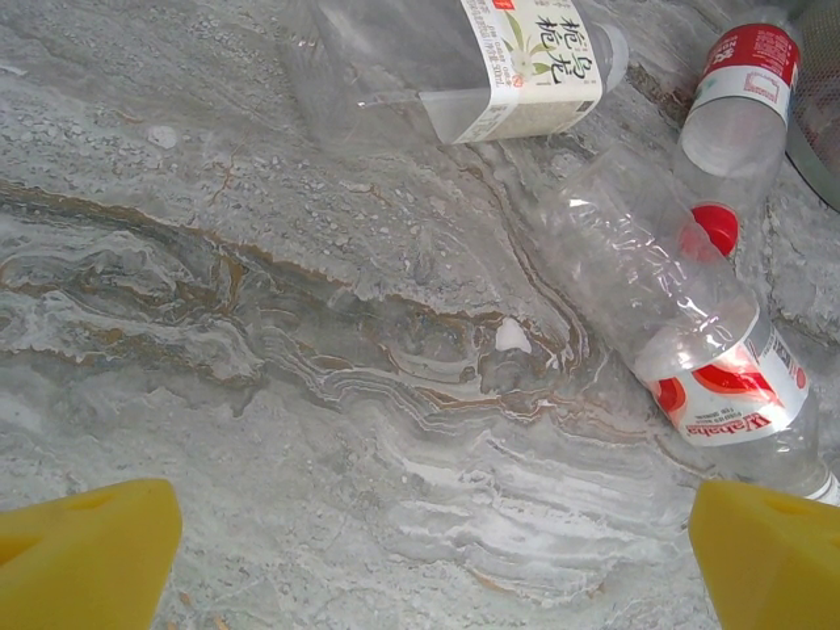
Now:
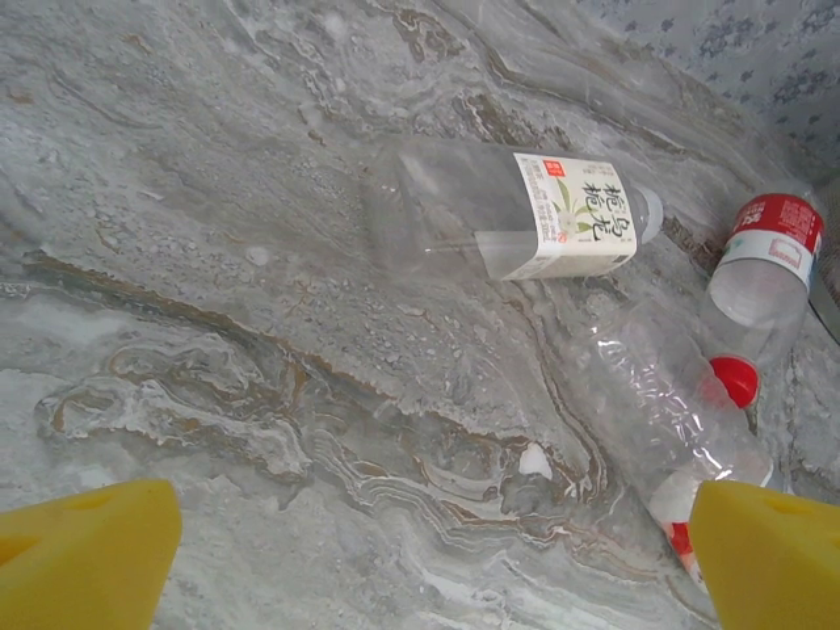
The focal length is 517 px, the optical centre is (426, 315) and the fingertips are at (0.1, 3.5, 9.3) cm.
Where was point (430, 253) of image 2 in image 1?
[369, 118]
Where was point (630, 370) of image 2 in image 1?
[605, 227]
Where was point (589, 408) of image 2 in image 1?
[565, 275]
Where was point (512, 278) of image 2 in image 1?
[466, 141]
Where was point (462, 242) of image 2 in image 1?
[405, 103]
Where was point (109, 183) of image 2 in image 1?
out of view
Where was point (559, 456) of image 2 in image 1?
[537, 328]
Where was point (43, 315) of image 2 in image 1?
out of view
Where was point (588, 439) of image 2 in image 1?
[566, 307]
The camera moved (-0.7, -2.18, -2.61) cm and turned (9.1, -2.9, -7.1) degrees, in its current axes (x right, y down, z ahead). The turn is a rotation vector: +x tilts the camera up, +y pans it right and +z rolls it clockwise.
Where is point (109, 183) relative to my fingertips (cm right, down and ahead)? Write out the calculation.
In image 1: out of view, so can't triangulate
Depth ≈ 22.9 cm
Right of the camera ≈ -14.2 cm
Down from the camera ≈ -6.0 cm
Offset = (right, down, depth) - fingertips = (-14.2, -6.0, 22.9) - (0.1, 3.5, 9.3) = (-14.3, -9.5, 13.6) cm
Would closing now pinch that exact spot? no
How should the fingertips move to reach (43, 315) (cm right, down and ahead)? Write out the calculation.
In image 1: out of view, so can't triangulate
Depth ≈ 20.0 cm
Right of the camera ≈ -15.0 cm
Down from the camera ≈ 0.0 cm
Offset = (right, down, depth) - fingertips = (-15.0, 0.0, 20.0) - (0.1, 3.5, 9.3) = (-15.1, -3.5, 10.7) cm
Would closing now pinch that exact spot? no
